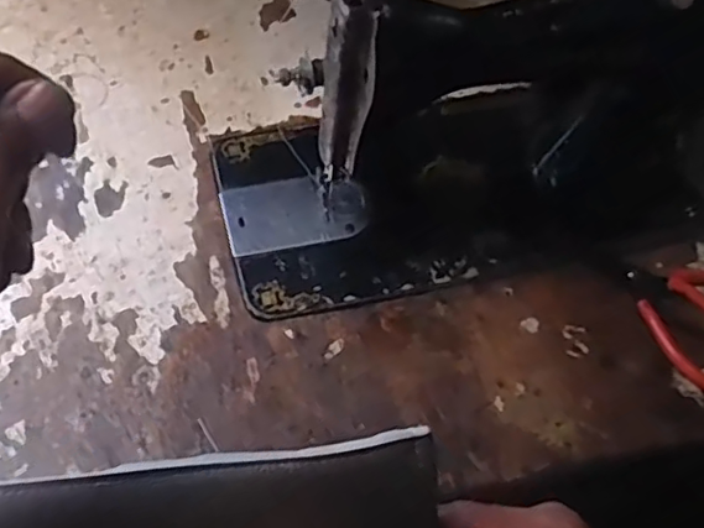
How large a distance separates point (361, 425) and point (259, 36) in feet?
1.256

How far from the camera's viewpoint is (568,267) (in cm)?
55.6

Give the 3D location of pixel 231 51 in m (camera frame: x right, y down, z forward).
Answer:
(-0.112, -0.195, 0.639)

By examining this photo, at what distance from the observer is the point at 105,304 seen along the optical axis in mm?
489

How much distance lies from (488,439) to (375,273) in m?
0.144

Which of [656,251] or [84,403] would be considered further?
[656,251]

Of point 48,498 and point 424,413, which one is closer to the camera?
point 48,498

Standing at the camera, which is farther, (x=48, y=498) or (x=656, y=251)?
(x=656, y=251)

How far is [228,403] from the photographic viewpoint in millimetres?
460

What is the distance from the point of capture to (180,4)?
0.663 meters

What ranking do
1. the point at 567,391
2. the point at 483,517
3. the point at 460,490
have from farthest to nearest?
the point at 567,391
the point at 460,490
the point at 483,517

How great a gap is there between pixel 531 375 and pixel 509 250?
4.23 inches

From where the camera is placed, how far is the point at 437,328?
51.0 centimetres

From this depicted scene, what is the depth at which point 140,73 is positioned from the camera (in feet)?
2.012

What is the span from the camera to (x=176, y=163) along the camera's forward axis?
56.5cm

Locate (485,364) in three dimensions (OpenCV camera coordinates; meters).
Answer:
(0.091, 0.070, 0.497)

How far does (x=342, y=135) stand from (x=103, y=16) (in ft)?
1.057

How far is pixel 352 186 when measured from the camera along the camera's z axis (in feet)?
1.844

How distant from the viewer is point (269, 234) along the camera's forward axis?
536 mm

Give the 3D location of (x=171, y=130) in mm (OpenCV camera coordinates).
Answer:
(-154, -113, 582)

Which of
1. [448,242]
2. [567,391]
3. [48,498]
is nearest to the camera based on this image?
[48,498]

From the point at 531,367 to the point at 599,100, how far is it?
19.4cm

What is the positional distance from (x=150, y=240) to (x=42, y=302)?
91 mm
